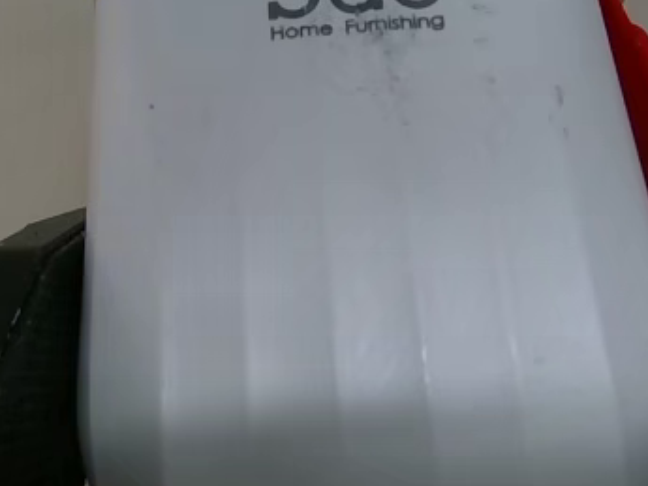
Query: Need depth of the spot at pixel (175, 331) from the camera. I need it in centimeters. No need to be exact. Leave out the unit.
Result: 7
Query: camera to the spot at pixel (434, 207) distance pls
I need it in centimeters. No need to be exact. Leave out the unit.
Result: 7
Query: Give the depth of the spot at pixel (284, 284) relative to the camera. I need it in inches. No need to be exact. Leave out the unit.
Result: 3
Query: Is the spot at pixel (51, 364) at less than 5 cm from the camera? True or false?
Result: false
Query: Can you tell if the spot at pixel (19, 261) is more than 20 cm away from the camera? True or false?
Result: false
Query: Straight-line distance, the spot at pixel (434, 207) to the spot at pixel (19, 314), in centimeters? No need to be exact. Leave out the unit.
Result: 4
